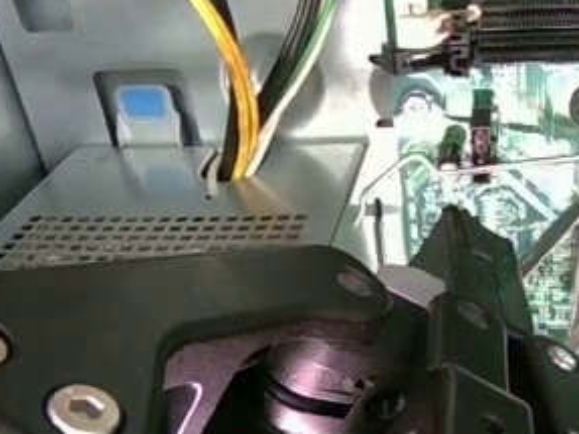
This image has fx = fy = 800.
Check: the point at 182,11 nearer than 17 in to camera? yep
Need to know how much deeper the point at 75,158 is than the point at 291,210. Round it. The camera's distance to the point at 75,158 is greater than its distance to the point at 291,210 by 2 in.
Need depth of the point at 95,204 from the camera. Round it. Looking through the camera, the point at 95,204 is about 8 in away.
